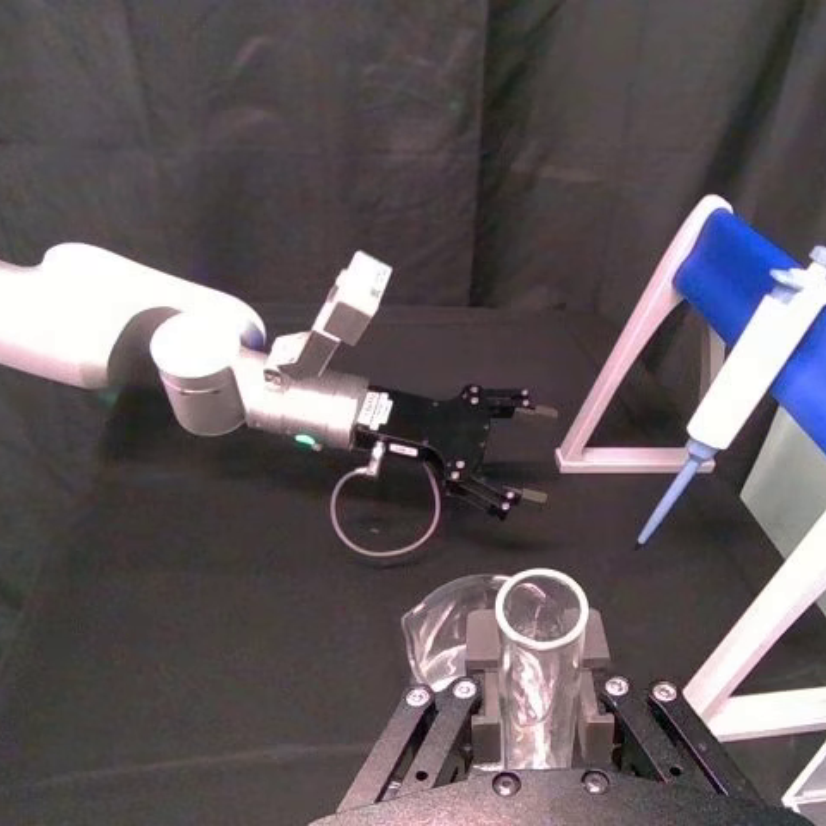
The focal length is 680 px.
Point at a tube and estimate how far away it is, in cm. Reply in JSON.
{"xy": [530, 684], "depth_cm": 16.1}
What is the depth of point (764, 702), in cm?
46.6
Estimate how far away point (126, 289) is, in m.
0.494
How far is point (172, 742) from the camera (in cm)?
40.8
